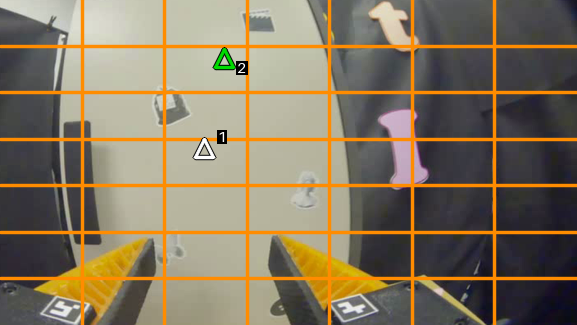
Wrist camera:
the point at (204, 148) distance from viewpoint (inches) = 11.3
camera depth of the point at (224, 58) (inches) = 11.7
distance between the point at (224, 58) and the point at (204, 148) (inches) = 5.2
